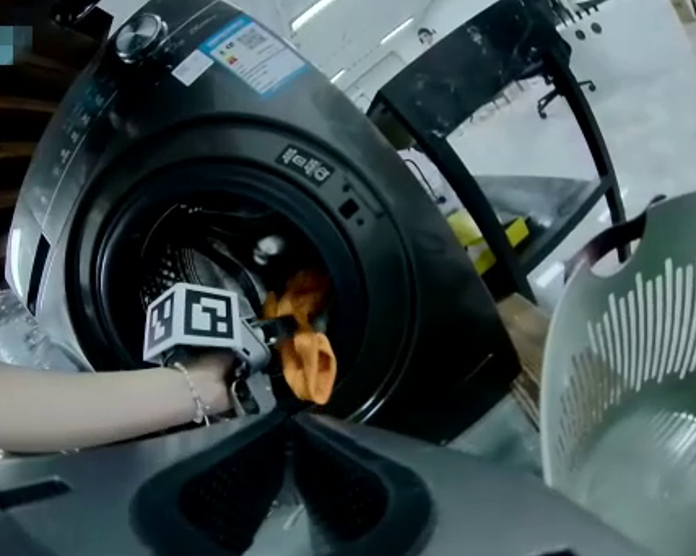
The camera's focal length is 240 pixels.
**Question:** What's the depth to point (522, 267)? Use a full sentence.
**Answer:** In camera coordinates, point (522, 267) has a depth of 22.5 inches.

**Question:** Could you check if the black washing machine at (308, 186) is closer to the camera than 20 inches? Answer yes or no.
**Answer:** yes

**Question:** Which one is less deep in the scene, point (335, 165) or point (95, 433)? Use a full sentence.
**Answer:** Looking at point (335, 165) and point (95, 433), the camera sits closer to point (95, 433).

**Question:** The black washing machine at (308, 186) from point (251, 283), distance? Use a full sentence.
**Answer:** Measured point to point, the black washing machine at (308, 186) and point (251, 283) are 20.7 inches apart.

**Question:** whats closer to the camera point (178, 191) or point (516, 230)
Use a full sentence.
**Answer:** Between point (178, 191) and point (516, 230), the one closer to the camera is point (178, 191).

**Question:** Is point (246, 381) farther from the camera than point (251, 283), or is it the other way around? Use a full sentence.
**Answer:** Between point (246, 381) and point (251, 283), the one lying at greater depth is point (251, 283).

